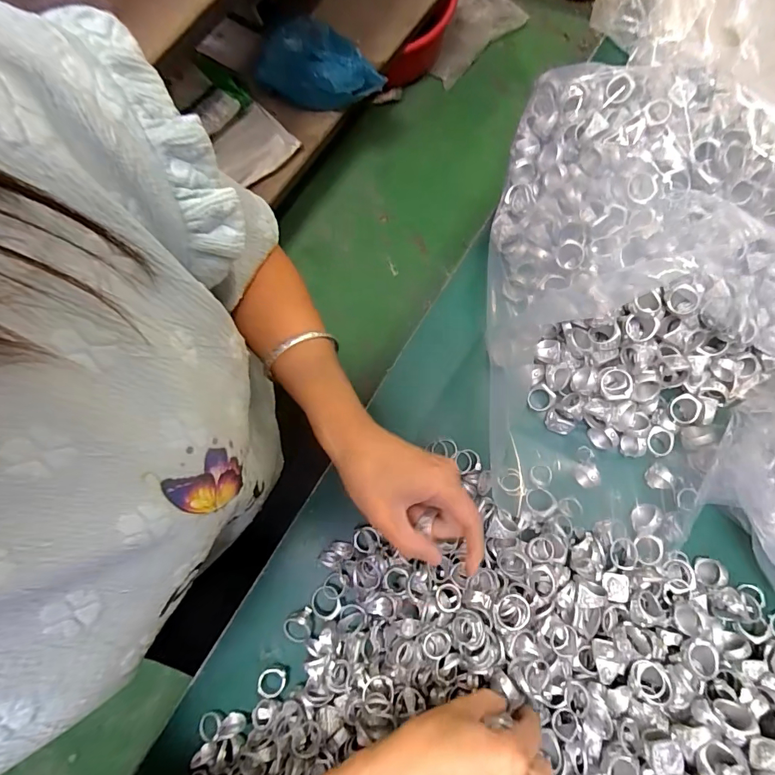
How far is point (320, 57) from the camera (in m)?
0.96
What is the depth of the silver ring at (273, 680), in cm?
35.3
